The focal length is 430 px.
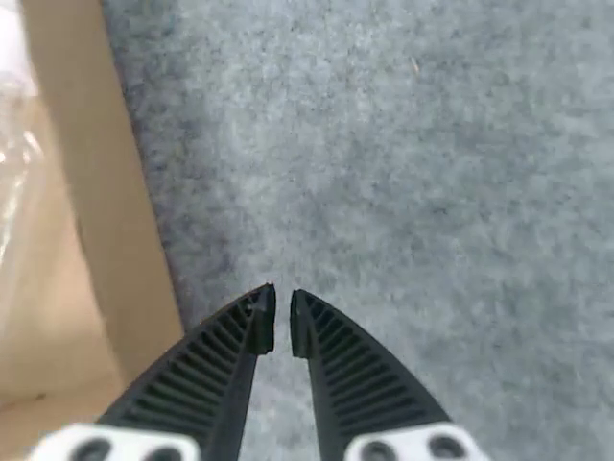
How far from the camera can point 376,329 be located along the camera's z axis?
160 millimetres

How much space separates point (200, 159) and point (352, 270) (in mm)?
71

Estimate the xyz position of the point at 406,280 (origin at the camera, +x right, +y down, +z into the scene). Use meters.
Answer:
(0.033, 0.018, 0.159)

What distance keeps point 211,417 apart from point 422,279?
97 mm

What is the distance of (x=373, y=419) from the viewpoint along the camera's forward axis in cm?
8.5

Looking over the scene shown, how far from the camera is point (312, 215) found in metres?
0.161

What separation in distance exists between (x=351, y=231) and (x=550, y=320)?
78 millimetres

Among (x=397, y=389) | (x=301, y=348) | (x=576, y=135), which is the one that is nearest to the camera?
(x=397, y=389)

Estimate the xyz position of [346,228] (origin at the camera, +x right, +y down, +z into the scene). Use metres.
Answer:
(0.011, -0.001, 0.160)

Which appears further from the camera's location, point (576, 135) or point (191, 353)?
point (576, 135)

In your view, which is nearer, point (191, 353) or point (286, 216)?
point (191, 353)

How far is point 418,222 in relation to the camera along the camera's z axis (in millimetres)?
159

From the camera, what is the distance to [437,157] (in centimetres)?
15.8

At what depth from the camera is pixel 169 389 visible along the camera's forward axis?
0.296 ft

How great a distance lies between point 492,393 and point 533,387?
1.5cm

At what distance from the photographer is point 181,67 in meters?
0.162

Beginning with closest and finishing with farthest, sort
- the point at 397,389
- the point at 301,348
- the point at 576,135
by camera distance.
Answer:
the point at 397,389 < the point at 301,348 < the point at 576,135

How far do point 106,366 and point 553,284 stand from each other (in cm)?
16.8

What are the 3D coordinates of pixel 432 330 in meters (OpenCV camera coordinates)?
(0.043, 0.036, 0.159)

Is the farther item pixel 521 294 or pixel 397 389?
pixel 521 294

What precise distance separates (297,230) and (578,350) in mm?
111

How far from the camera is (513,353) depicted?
0.158 m

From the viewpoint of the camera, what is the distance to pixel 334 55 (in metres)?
0.159
